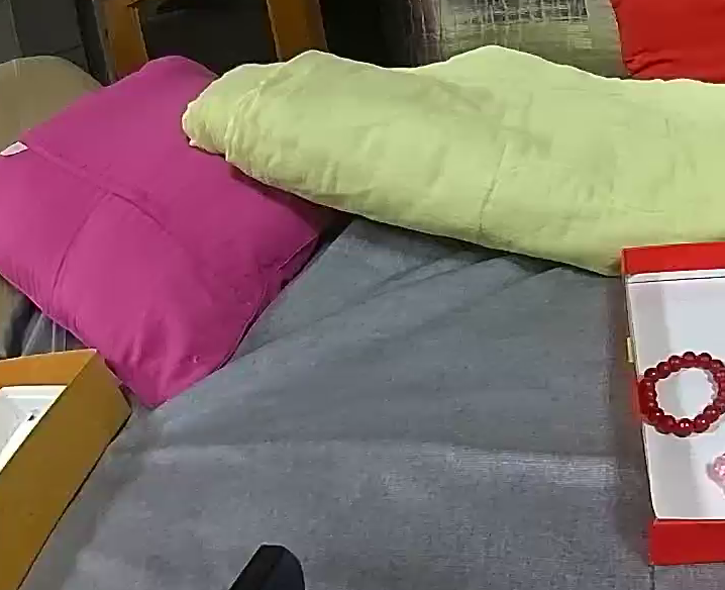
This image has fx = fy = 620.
(1) Can you see whether the point at 681,260 or the point at 294,115 is farther from the camera?
Solution: the point at 294,115
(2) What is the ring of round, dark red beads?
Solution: It is a beaded bracelet.
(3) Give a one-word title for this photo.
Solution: Bedding
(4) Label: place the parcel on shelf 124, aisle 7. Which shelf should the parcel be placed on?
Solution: Shelf 124
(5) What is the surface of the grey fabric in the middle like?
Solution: It has a fine woven texture with some creases and folds.
